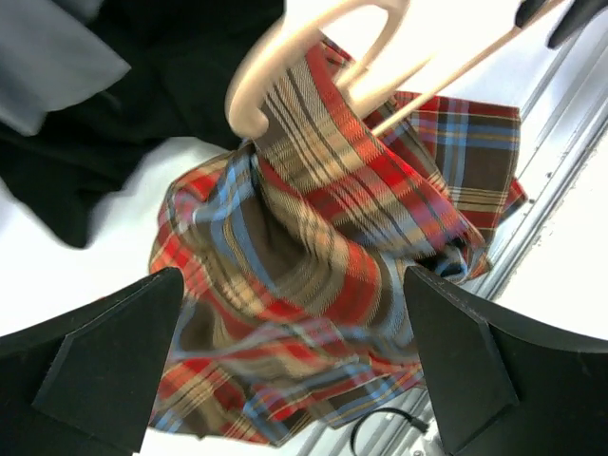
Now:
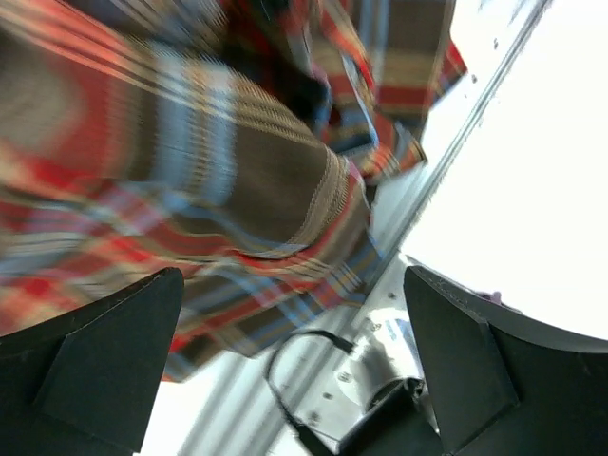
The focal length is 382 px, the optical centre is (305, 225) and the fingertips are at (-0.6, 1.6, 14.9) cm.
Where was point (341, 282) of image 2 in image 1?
[418, 367]
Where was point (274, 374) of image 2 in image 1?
[355, 447]
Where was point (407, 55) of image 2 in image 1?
[478, 193]
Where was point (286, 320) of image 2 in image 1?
[369, 398]
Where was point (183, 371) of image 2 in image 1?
[282, 437]
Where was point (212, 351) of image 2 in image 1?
[305, 421]
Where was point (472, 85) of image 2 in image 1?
[530, 205]
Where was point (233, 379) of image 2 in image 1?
[315, 445]
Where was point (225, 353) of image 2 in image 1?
[315, 423]
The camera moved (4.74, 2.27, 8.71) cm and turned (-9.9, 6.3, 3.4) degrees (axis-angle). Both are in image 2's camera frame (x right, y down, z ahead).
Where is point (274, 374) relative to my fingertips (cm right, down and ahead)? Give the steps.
Same point in image 1: (355, 447)
Lens distortion: small
Without the rotation = (355, 447) rotated by (9.9, -6.3, -3.4) degrees = (320, 363)
Shift in x = 320 - 274 = 46 px
Pixels from centre = 320 - 305 = 15 px
Depth = (focal length * move right - pixels from centre * move ahead) / shift = (382 * 4.74 - 15 * 8.71) / 46 = (1810.68 - 130.65) / 46 = 1680.03 / 46 = 36.5 cm
Right of the camera ≈ -3.0 cm
Down from the camera ≈ 14.4 cm
Offset = (right, down, depth) - fingertips = (-3.0, 14.4, 36.5) - (-0.6, 1.6, 14.9) = (-2.4, 12.8, 21.6) cm
Would closing now pinch that exact spot? no
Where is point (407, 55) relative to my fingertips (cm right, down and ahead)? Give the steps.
Same point in image 1: (478, 193)
Lens distortion: small
Without the rotation = (478, 193) rotated by (9.9, -6.3, -3.4) degrees = (430, 119)
Shift in y = 119 - 55 = 64 px
Pixels from centre = 119 - 225 = -106 px
Depth = (focal length * move down - pixels from centre * move ahead) / shift = (382 * 2.27 - (-106) * 8.71) / 64 = (867.14 - (-923.26)) / 64 = 1790.4 / 64 = 28.0 cm
Right of the camera = (x - centre x) * depth / focal length = (407 - 305) * 28.0 / 382 = 7.5 cm
Down from the camera = (y - centre y) * depth / focal length = (55 - 225) * 28.0 / 382 = -12.5 cm
Offset = (right, down, depth) - fingertips = (7.5, -12.5, 28.0) - (-0.6, 1.6, 14.9) = (8.1, -14.1, 13.1) cm
Would closing now pinch that exact spot? no
